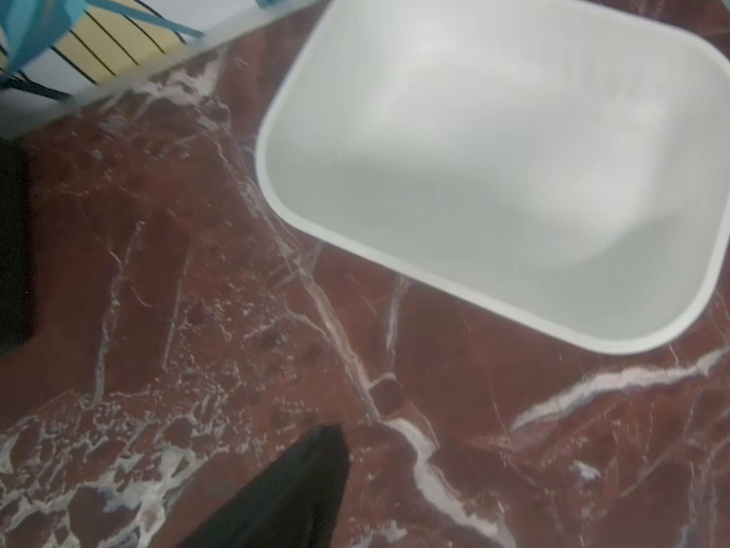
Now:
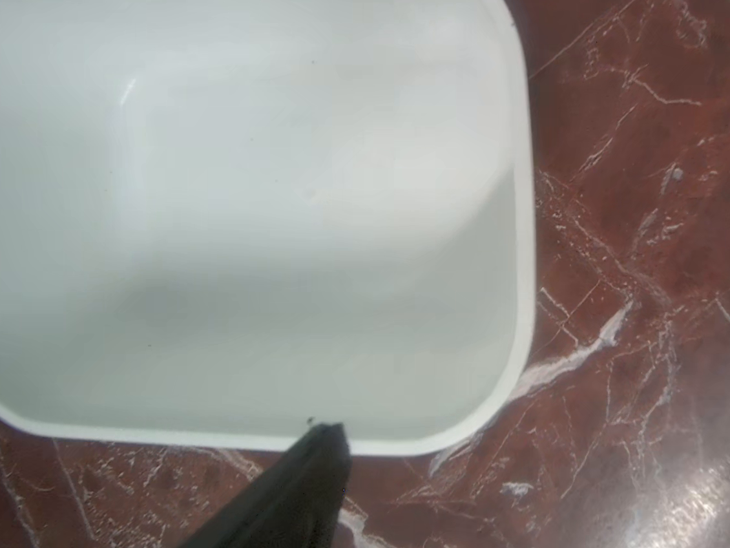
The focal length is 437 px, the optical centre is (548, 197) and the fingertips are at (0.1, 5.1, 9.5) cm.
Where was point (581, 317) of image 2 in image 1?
[686, 343]
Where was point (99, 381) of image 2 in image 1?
[321, 203]
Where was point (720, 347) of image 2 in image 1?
out of view
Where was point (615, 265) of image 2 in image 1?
[724, 314]
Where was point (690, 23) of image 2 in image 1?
out of view
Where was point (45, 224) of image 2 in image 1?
[335, 97]
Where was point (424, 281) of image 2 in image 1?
[570, 267]
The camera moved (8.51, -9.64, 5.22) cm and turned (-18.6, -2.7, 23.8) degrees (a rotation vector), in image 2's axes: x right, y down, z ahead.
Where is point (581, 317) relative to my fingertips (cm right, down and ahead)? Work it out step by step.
Match in image 1: (686, 343)
Lens distortion: small
Corrected for the turn = (686, 343) rotated by (18.6, 2.7, -23.8) degrees = (722, 131)
Disparity in y = 131 − 317 = -186 px
Pixels from centre = 131 − 197 = -66 px
Depth = (focal length × move down − pixels from centre × move ahead) / disparity = (437 × (-9.64) − (-66) × 5.22) / (-186) = (-4212.68 − (-344.52)) / (-186) = -3868.16 / (-186) = 20.8 cm
Right of the camera ≈ 1.6 cm
Down from the camera ≈ 5.3 cm
From the fingertips = (right, down, depth) − fingertips = (1.6, 5.3, 20.8) − (0.1, 5.1, 9.5) = (1.5, 0.2, 11.3) cm
Is that point where the fingertips would close? no
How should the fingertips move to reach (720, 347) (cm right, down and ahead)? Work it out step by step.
Match in image 1: out of view, so can't triangulate
Estimated depth ≈ 19.5 cm
Right of the camera ≈ 7.7 cm
Down from the camera ≈ 6.3 cm
From the fingertips = (right, down, depth) − fingertips = (7.7, 6.3, 19.5) − (0.1, 5.1, 9.5) = (7.6, 1.2, 10.0) cm
Is that point where the fingertips would close? no
